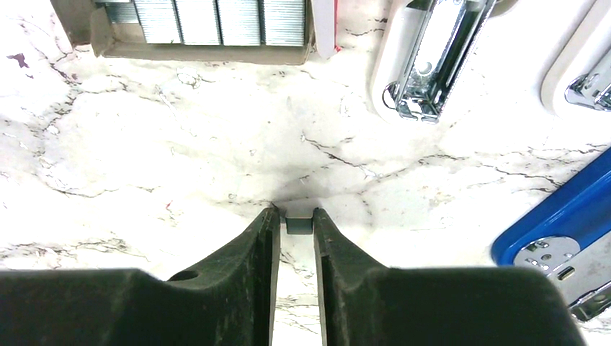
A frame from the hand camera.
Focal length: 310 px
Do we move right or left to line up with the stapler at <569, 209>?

right

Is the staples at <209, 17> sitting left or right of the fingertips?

left

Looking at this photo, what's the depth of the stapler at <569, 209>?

approximately 13.2 cm

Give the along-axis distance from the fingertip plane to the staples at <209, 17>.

approximately 1.9 cm

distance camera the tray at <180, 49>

approximately 10.2 cm

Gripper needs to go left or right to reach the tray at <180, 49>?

left

